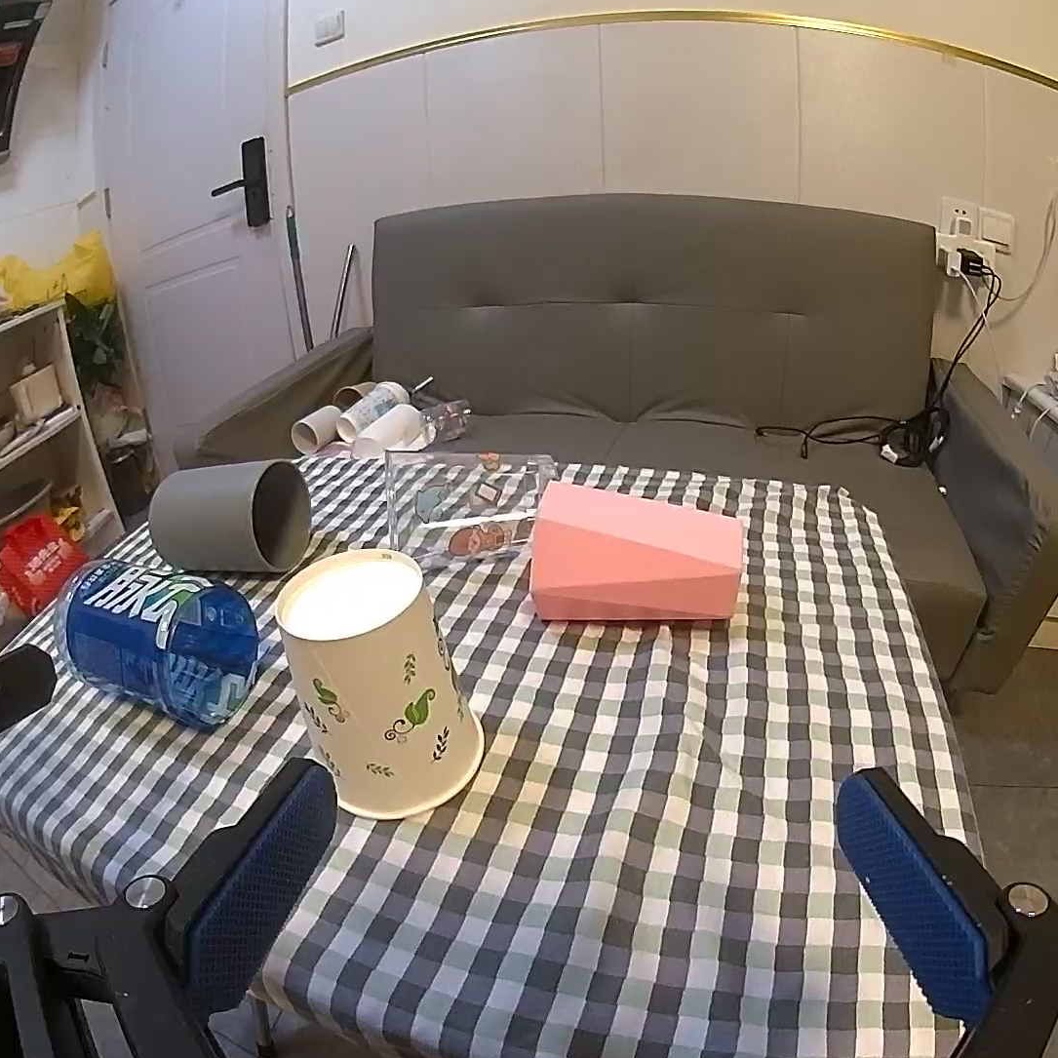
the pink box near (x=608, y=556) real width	2.3in
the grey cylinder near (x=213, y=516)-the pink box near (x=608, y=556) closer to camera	The pink box
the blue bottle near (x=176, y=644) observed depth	8.3in
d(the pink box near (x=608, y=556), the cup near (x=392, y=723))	4.9in
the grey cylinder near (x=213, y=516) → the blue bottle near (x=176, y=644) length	5.1in
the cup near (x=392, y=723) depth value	7.4in
